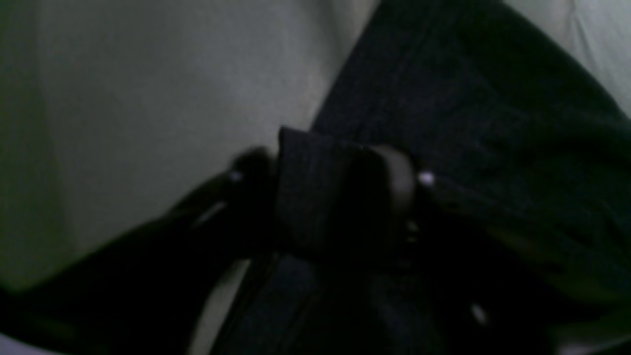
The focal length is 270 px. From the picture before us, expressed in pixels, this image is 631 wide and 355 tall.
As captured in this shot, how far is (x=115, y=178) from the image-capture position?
12.0 centimetres

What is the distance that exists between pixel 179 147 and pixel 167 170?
0.01 meters

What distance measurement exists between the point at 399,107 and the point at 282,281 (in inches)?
3.82

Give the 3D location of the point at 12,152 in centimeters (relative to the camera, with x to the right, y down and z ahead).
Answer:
(-13.7, -1.2, 11.6)

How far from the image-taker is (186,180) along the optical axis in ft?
0.41

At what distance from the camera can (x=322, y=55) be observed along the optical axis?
13.9cm

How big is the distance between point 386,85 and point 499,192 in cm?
7.9

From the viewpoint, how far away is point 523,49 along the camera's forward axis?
0.14m

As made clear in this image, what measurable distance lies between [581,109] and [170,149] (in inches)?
8.42

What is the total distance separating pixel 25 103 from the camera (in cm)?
11.9

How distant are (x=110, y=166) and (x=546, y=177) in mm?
217

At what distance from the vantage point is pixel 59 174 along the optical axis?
0.386ft

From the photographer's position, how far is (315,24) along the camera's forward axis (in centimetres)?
14.1

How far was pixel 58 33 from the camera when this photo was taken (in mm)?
124

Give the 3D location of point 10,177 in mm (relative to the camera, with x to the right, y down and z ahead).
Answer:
(-136, -1, 115)

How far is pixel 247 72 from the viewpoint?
133 millimetres

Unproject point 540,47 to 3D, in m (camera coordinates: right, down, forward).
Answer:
(0.119, -0.072, 0.143)

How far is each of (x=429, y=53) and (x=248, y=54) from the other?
0.09 meters
